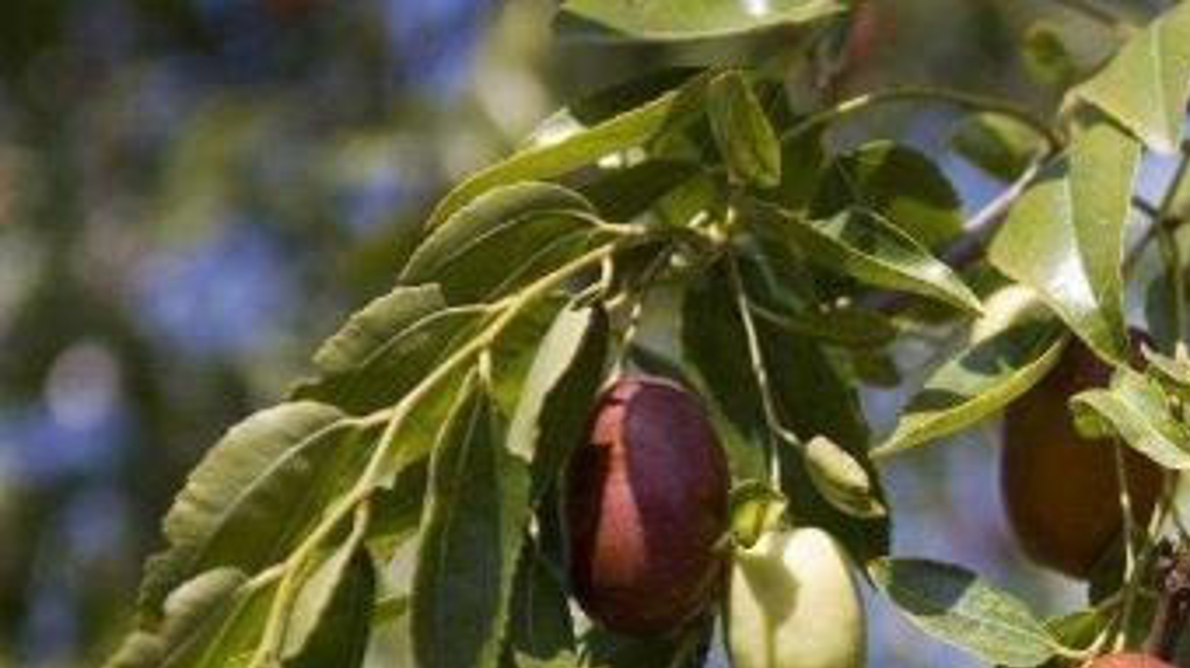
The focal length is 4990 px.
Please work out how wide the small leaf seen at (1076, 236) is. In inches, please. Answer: 0.6 in
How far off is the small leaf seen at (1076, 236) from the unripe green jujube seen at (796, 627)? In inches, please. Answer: 2.4 in
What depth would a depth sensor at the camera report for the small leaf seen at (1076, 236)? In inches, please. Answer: 24.3 in
